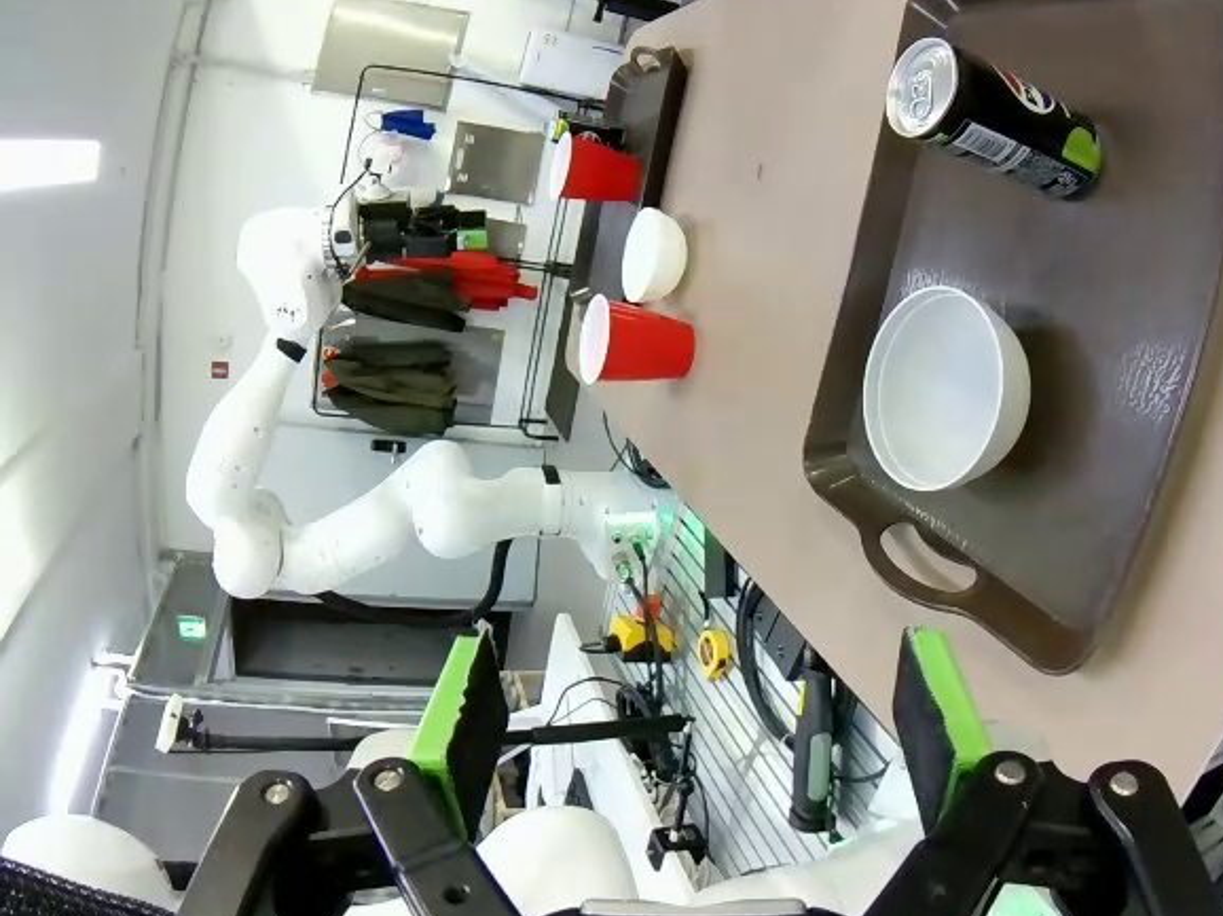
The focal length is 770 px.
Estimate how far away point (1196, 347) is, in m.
0.303
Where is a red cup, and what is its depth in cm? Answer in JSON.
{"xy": [627, 341], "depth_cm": 78.9}
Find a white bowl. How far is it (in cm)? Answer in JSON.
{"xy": [946, 369], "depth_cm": 44.4}
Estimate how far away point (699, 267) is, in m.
0.842
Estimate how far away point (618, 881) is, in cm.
47.8
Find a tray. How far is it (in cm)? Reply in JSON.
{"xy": [1107, 282], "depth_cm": 35.4}
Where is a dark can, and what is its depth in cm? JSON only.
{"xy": [953, 102], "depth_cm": 30.7}
